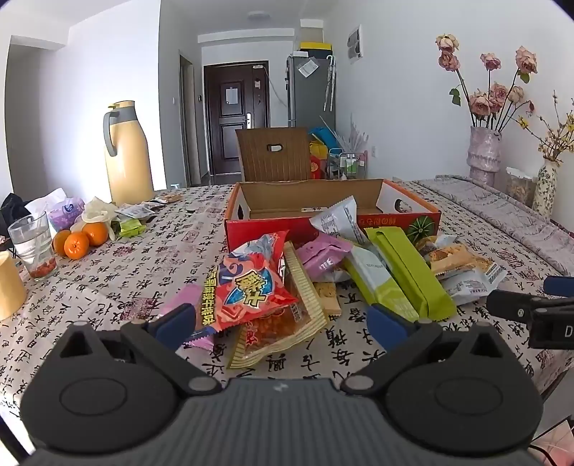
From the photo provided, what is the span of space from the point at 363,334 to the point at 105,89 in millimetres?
3303

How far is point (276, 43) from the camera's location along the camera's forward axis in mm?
3829

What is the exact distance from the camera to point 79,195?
260.0 centimetres

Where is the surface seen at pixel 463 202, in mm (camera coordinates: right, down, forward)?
(497, -103, 608)

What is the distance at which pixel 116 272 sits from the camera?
1.171 feet

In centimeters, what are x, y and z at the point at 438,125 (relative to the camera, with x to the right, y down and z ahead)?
(79.4, -58.3, 110.8)

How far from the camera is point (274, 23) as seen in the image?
324.2 cm

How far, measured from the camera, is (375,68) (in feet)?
5.52

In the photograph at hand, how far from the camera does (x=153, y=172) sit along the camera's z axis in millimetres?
2646

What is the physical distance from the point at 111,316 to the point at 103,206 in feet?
1.11

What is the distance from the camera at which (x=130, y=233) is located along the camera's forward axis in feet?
1.55

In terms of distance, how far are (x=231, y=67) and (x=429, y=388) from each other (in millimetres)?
5149

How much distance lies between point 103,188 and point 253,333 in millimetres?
3246

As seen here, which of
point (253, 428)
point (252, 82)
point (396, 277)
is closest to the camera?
point (253, 428)

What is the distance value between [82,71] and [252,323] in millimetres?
3531

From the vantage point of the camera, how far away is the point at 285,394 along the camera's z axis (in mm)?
54

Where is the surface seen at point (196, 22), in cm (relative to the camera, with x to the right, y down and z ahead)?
(-131.3, -331.6, 291.3)

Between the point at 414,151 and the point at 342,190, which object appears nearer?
the point at 342,190

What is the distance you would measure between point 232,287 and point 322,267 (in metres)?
0.10

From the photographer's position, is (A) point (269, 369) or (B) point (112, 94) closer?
(A) point (269, 369)

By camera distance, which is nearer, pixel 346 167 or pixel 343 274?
pixel 343 274

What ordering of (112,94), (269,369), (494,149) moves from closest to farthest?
(269,369), (494,149), (112,94)

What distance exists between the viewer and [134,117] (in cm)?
62.7
